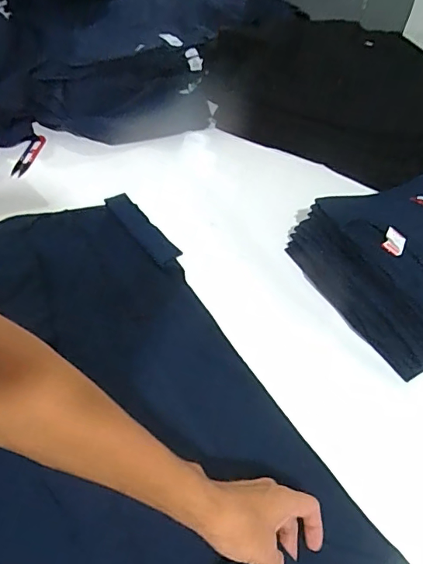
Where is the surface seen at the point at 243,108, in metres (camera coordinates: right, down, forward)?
(0.071, -0.388, 1.024)

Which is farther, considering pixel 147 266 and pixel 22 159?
pixel 22 159

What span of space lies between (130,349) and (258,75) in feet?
2.311

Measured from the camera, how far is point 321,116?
3.290 feet

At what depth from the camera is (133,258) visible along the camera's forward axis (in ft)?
2.338

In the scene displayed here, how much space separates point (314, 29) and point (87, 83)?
1.601ft

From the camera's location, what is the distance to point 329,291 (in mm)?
715

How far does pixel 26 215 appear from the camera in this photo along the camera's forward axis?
77.5 cm

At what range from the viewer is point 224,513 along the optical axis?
0.391 m

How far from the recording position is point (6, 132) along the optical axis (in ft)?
2.893

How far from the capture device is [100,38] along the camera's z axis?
1195 millimetres

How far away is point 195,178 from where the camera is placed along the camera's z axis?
2.963ft

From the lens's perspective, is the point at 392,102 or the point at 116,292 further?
the point at 392,102

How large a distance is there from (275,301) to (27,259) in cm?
40.3

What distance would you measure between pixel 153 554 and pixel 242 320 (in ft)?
1.334

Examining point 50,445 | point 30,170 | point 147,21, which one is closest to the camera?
point 50,445

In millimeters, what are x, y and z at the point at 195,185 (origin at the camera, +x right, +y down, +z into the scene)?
(-30, -187, 895)

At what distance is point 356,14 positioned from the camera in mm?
1054

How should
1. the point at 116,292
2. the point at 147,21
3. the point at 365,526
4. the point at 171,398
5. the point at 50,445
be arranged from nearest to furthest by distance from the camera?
the point at 50,445 < the point at 365,526 < the point at 171,398 < the point at 116,292 < the point at 147,21

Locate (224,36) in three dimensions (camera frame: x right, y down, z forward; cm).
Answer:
(3.0, -55.3, 104.0)

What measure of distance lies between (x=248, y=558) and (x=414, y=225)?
0.520 m

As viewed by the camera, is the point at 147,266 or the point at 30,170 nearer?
the point at 147,266

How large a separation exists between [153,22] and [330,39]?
46.1 centimetres
